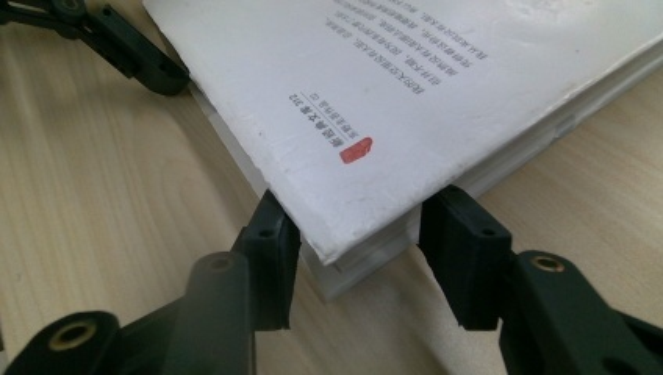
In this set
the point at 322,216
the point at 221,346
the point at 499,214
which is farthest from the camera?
the point at 499,214

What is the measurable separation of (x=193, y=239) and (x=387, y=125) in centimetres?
8.4

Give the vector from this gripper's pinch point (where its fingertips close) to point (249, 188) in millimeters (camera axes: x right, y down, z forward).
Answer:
(-42, -6, 25)

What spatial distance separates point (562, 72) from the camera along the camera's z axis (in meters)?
0.092

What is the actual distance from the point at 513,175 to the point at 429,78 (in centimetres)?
6.0

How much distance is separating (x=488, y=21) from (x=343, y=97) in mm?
56

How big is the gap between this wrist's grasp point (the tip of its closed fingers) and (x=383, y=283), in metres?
0.027

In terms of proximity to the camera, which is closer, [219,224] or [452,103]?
[452,103]

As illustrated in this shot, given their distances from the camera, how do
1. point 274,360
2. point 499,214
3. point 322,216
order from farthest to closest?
point 499,214, point 274,360, point 322,216

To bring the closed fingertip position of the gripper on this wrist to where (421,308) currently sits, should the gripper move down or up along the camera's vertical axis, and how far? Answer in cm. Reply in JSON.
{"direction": "down", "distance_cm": 3.3}

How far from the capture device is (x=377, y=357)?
0.341 ft

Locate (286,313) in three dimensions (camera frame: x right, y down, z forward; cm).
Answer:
(-0.9, 2.7, 7.3)

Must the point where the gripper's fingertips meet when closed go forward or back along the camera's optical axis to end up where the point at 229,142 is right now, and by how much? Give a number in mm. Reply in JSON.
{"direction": "forward", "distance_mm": 38}

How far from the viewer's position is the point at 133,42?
0.465 ft

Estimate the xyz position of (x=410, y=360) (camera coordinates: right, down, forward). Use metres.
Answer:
(0.024, 0.053, 0.103)

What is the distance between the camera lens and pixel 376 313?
111 mm

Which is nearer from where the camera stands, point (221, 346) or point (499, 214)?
point (221, 346)

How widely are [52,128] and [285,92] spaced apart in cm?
13.0

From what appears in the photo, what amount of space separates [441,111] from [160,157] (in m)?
0.118

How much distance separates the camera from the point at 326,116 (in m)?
0.094

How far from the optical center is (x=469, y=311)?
0.072 metres

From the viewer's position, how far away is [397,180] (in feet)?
0.266

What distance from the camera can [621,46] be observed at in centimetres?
9.6

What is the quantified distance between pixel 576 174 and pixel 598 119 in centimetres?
3.4

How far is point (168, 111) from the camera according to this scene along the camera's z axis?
0.161 m

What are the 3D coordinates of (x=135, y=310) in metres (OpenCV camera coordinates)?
(-0.065, 0.041, 0.112)

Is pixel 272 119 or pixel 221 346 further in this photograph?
pixel 272 119
